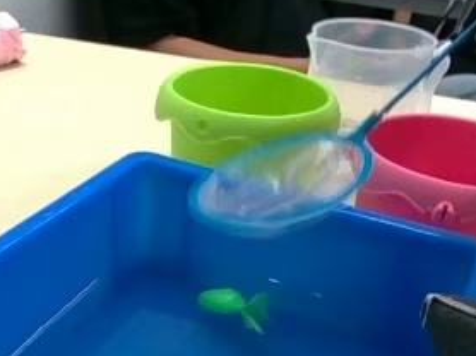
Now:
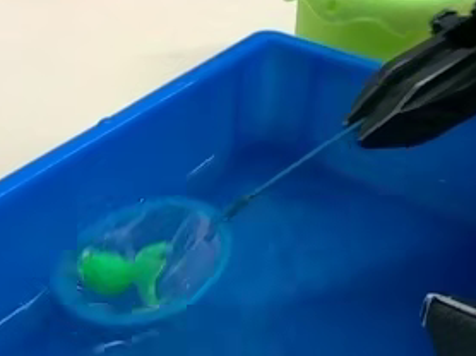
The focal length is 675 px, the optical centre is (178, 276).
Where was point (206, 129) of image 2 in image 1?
[89, 247]
